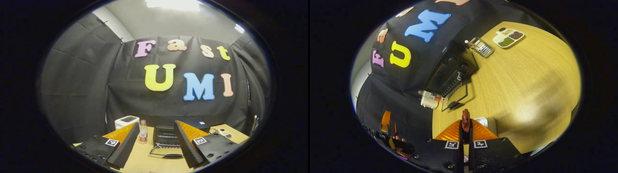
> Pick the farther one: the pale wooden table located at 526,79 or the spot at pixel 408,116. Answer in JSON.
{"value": "spot at pixel 408,116"}
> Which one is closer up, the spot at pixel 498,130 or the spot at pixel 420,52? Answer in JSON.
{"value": "spot at pixel 498,130"}
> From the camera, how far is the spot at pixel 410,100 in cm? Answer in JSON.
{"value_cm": 94.2}
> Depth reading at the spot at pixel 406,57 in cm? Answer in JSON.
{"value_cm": 54.3}
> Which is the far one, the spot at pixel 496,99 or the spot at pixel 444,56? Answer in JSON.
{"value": "spot at pixel 444,56"}
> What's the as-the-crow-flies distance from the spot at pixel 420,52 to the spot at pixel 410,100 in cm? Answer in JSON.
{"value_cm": 81.7}
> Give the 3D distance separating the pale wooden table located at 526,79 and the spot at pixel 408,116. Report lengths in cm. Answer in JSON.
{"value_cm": 163.1}
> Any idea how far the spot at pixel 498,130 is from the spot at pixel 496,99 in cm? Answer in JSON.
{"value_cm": 11.1}
